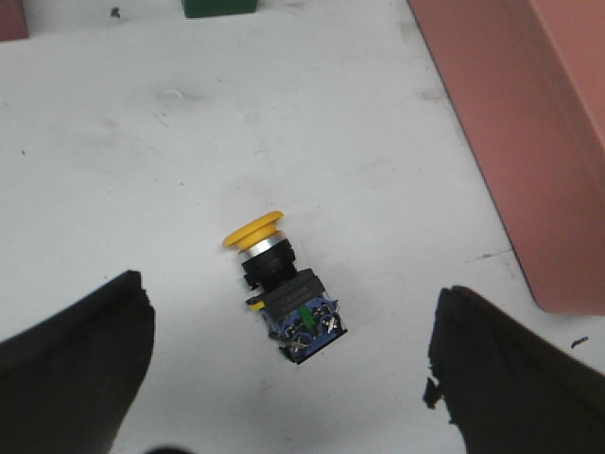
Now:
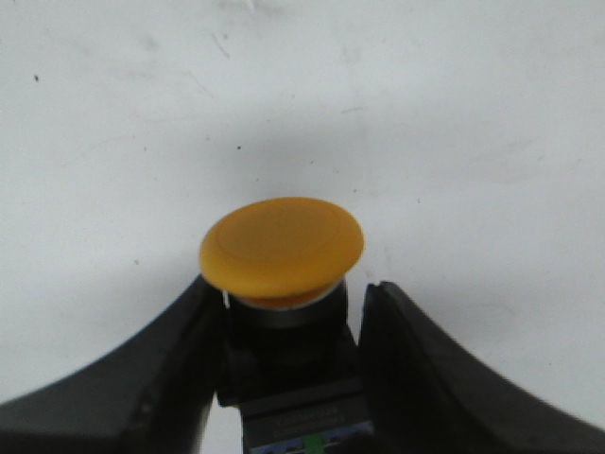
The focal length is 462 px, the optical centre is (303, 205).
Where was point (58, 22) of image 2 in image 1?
[40, 115]
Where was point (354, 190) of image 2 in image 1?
[271, 205]
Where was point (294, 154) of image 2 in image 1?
[223, 185]
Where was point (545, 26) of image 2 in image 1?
[375, 90]
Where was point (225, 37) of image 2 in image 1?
[164, 114]
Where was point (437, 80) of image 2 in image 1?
[314, 128]
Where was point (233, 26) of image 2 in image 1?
[169, 107]
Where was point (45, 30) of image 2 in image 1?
[30, 121]
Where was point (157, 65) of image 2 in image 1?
[116, 136]
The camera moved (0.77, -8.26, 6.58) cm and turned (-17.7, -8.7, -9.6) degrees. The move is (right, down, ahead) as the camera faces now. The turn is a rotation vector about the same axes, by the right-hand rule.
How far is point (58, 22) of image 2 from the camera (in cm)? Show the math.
Match in image 1: (40, 115)
Lens distortion: small
With the camera's turn undone = (40, 115) rotated by (17.7, 8.7, 9.6) degrees = (131, -76)
Parallax in y = -76 − 22 = -98 px
Pixels from centre = -76 − 205 = -281 px
Depth = (focal length × move down − pixels from centre × move ahead) ÷ parallax = (462 × (-8.26) − (-281) × 6.58) ÷ (-98) = (-3816.12 − (-1848.98)) ÷ (-98) = -1967.14 ÷ (-98) = 20.1 cm
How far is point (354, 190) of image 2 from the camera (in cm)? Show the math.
Match in image 1: (271, 205)
Lens distortion: small
With the camera's turn undone = (271, 205) rotated by (17.7, 8.7, 9.6) degrees = (355, 58)
Parallax in y = 58 − 190 = -132 px
Pixels from centre = 58 − 205 = -147 px
Depth = (focal length × move down − pixels from centre × move ahead) ÷ parallax = (462 × (-8.26) − (-147) × 6.58) ÷ (-132) = (-3816.12 − (-967.26)) ÷ (-132) = -2848.86 ÷ (-132) = 21.6 cm
